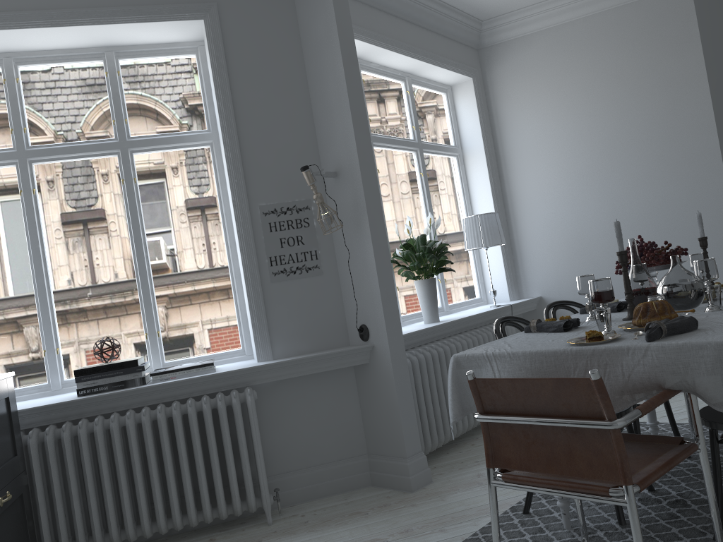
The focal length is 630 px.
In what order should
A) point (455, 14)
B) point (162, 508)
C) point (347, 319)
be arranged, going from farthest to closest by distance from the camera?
point (455, 14), point (347, 319), point (162, 508)

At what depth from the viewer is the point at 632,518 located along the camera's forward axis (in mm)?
1725

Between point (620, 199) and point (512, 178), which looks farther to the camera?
point (512, 178)

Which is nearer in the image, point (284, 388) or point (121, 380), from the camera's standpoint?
point (121, 380)

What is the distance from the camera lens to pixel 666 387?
195 cm

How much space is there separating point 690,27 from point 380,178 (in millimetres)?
2824

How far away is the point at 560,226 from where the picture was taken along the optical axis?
18.1 ft

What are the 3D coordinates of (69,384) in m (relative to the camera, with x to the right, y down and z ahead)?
(-1.71, 0.67, 3.67)

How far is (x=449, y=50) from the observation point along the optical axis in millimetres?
5336

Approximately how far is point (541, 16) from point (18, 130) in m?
4.23

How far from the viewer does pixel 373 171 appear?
11.9 ft

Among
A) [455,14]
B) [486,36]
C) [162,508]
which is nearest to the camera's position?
[162,508]

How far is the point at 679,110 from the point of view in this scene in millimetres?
5113

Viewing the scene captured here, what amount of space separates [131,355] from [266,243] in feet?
3.54

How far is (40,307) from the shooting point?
3.65 m

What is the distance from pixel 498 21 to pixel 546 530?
4.41 meters

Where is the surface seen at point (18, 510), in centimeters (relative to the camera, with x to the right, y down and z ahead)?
(-158, 110, 288)

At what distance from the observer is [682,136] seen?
5.12 metres

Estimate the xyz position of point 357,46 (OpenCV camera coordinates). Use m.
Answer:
(-0.03, -1.60, 4.47)

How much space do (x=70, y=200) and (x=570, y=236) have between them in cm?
398

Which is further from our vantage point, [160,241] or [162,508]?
[160,241]

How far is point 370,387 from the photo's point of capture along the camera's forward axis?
3654 mm

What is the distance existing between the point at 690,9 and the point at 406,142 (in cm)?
253
